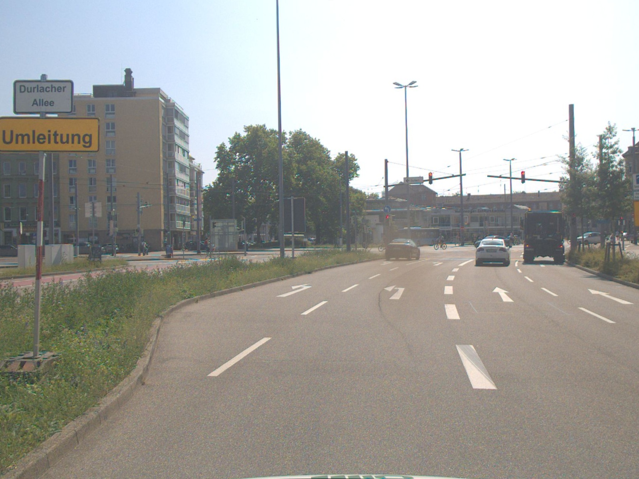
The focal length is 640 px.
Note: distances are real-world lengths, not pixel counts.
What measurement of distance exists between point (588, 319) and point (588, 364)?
4855 millimetres

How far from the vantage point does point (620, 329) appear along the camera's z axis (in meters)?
11.1

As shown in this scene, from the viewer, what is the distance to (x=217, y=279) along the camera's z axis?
17.3 meters

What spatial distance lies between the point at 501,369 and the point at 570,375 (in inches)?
30.7

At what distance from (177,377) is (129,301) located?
16.1ft

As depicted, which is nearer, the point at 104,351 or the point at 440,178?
the point at 104,351

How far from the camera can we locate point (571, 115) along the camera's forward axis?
156ft

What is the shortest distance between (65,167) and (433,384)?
438 centimetres

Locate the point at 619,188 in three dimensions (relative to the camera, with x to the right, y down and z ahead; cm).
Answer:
(1328, -215, 2840)

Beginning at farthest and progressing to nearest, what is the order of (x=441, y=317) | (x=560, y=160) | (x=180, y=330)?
(x=560, y=160)
(x=441, y=317)
(x=180, y=330)

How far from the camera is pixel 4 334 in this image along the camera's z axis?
804cm

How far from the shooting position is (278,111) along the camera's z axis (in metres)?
29.0

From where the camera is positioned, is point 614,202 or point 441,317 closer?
point 441,317

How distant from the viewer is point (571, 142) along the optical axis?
156 ft

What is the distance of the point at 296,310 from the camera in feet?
44.6

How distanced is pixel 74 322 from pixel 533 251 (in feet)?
112

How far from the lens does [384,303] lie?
15098mm

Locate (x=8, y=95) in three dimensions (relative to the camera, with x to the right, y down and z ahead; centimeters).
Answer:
(-297, -131, 620)

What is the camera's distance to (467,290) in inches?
763

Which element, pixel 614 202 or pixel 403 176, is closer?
pixel 614 202

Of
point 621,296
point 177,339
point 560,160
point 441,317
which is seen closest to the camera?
point 177,339

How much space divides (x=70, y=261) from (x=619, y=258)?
26.9 metres

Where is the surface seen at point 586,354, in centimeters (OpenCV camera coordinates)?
(363, 149, 871)
